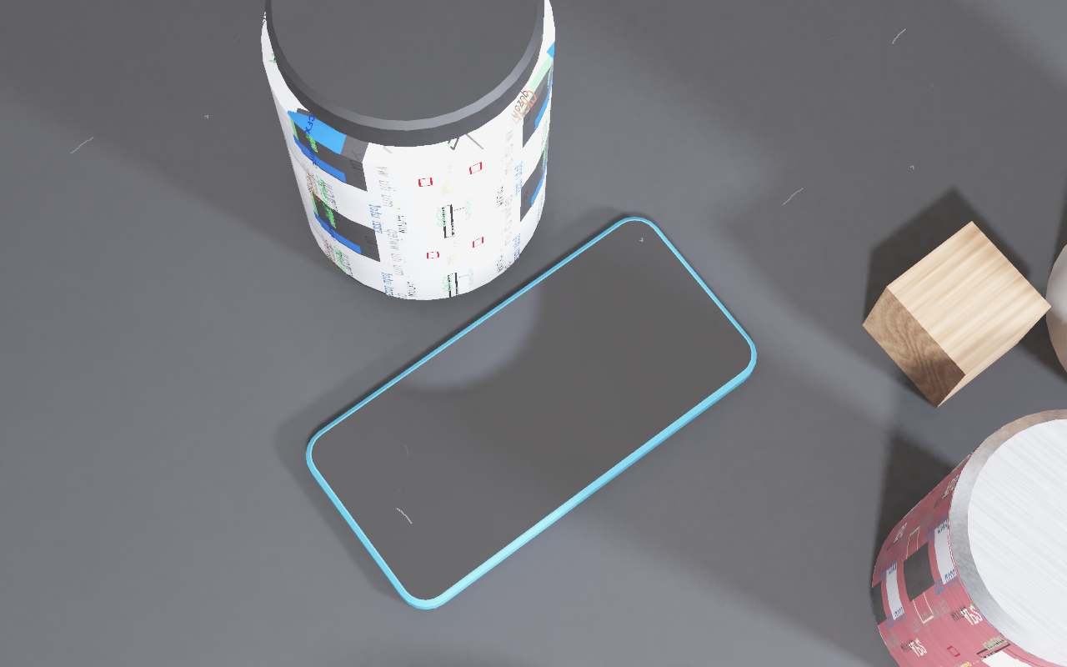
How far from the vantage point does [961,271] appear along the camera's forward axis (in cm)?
55.9

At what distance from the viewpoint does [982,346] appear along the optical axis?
1.806ft

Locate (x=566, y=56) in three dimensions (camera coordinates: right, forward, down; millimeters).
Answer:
(12, 627, -105)

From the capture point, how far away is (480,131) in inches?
18.98

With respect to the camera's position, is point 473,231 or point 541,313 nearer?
point 473,231

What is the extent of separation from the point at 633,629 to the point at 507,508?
0.193ft

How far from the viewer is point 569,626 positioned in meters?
0.557

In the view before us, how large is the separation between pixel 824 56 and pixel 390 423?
0.219m

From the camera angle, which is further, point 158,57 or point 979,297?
point 158,57

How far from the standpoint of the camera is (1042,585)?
17.84 inches

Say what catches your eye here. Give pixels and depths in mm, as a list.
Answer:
- phone (529, 411): 572 mm

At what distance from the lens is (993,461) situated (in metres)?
0.464

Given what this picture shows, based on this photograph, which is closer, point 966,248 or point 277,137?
point 966,248

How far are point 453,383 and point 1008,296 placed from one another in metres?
0.191

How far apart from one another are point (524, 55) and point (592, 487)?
0.534 feet

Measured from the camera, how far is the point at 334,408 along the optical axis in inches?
22.83

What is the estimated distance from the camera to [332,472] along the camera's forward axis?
564 mm

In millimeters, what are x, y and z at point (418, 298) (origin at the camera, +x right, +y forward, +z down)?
(-41, 586, -13)
